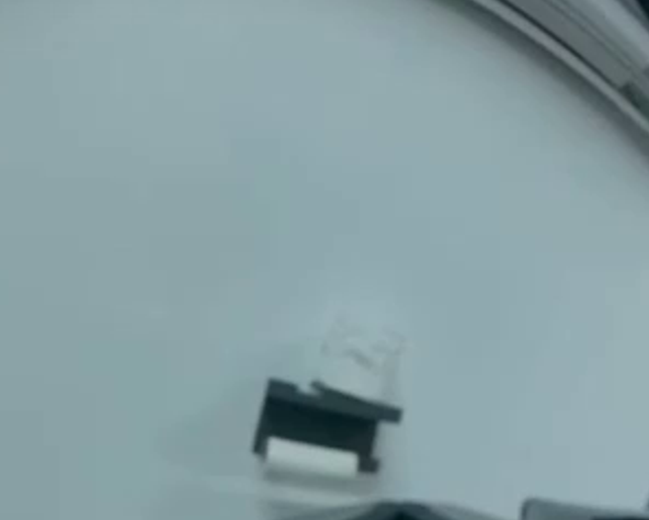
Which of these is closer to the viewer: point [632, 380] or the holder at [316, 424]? the holder at [316, 424]
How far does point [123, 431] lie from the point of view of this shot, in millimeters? 384 millimeters
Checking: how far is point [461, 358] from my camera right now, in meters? 0.520 meters
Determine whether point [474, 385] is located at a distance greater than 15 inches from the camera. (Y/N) Y
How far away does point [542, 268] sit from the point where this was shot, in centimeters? 65.7 centimeters
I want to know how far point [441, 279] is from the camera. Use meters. 0.580 meters
